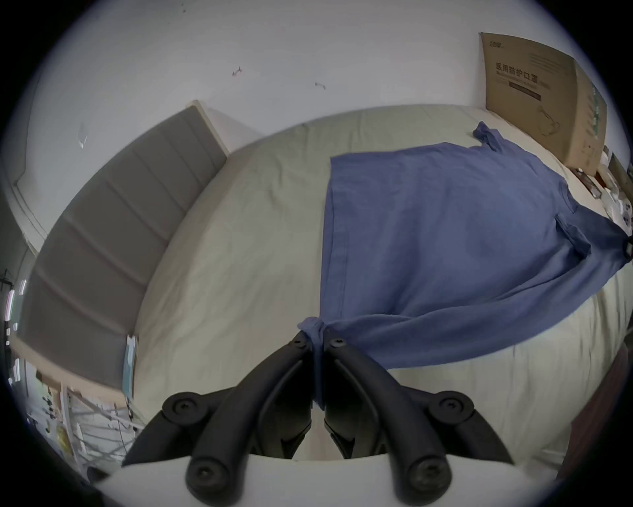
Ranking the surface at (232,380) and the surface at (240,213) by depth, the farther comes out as the surface at (240,213).
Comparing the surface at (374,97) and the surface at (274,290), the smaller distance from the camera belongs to the surface at (274,290).
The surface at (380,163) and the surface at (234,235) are 347 millimeters apart.
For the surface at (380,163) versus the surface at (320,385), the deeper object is the surface at (380,163).
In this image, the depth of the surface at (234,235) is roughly 366 millimeters.
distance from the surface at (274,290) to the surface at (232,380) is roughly 137 millimeters
